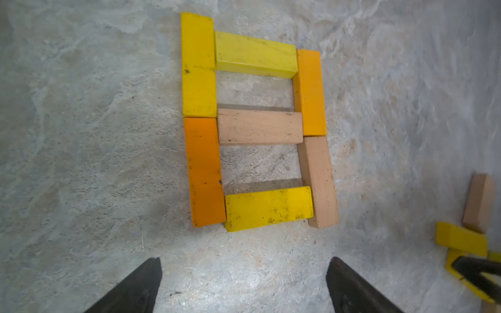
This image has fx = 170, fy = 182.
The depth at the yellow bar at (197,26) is 0.160m.
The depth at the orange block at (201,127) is 0.153m.
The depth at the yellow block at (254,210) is 0.158m.
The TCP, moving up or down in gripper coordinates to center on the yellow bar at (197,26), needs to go 0.121m up.
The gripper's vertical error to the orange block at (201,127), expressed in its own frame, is 0.045m up.
